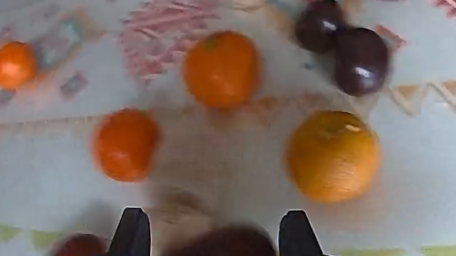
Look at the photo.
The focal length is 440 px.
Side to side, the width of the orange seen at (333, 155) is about 3.3 centimetres.
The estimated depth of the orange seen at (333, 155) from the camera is 13.9 centimetres.
